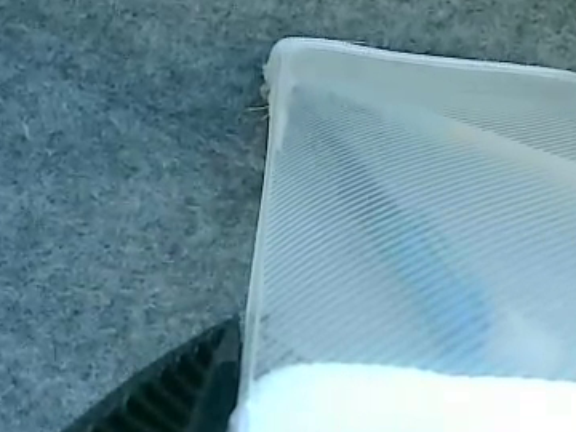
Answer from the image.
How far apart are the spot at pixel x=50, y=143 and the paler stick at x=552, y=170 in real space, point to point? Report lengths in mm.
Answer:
Approx. 184 millimeters
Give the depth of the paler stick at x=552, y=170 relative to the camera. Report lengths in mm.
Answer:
Approx. 264 millimeters
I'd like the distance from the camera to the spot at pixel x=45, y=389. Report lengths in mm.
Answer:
Approx. 248 millimeters
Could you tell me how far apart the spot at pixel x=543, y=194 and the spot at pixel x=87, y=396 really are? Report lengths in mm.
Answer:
Approx. 175 millimeters
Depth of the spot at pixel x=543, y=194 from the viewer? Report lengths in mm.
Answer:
Approx. 259 millimeters
